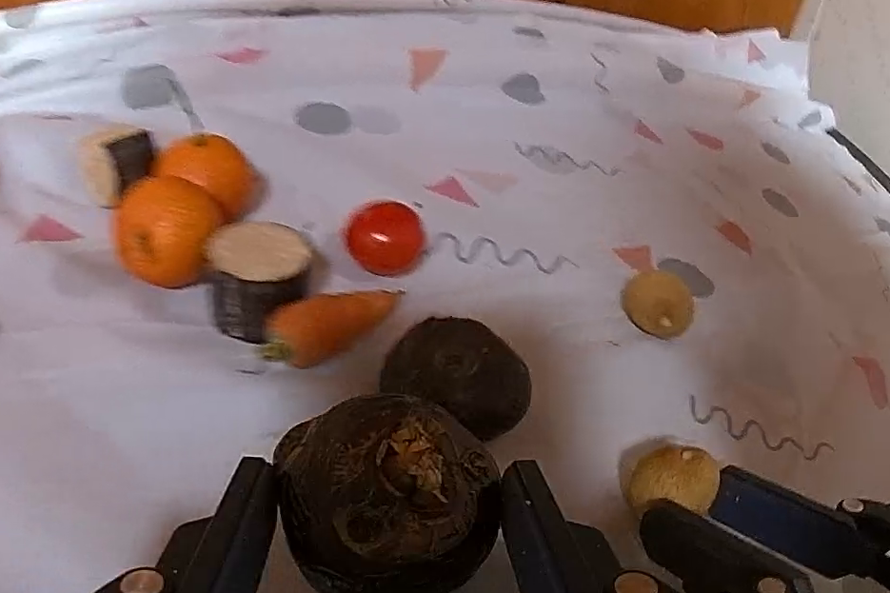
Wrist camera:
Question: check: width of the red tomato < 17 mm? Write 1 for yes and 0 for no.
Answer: 0

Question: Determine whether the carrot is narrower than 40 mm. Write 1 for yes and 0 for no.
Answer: 1

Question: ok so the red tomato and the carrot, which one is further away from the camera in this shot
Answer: red tomato

